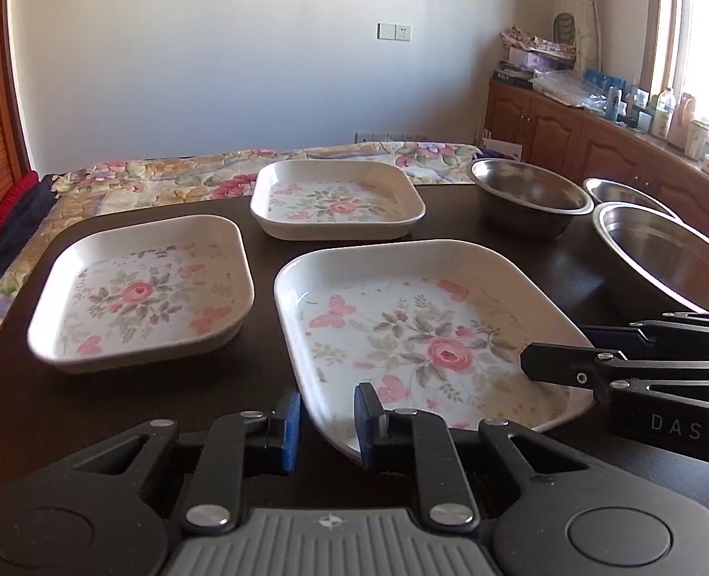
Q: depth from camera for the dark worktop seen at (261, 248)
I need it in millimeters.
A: Around 316 mm
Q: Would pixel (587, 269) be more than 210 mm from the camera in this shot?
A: Yep
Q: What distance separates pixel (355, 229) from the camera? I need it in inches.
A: Around 12.6 in
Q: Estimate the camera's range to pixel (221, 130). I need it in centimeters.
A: Around 186.0 cm
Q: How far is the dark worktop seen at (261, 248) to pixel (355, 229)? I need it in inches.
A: Around 2.9 in
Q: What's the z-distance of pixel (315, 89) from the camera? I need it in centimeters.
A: Around 186.5 cm
